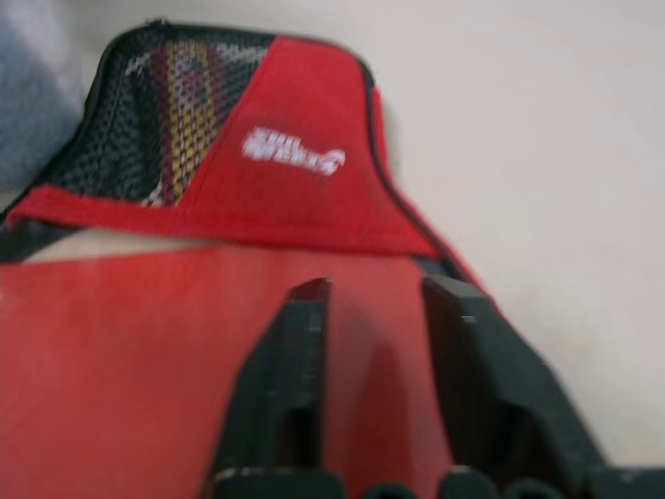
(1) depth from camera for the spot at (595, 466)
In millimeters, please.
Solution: Looks like 55 millimeters.
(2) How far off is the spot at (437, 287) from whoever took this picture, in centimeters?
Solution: Depth: 8.9 centimeters.
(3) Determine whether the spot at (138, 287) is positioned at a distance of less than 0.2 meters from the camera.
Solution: yep
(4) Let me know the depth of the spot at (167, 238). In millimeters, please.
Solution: It's 115 millimeters away.
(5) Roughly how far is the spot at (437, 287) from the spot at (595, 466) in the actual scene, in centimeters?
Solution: Just about 4.2 centimeters.
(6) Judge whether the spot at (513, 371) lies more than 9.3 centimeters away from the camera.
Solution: nope
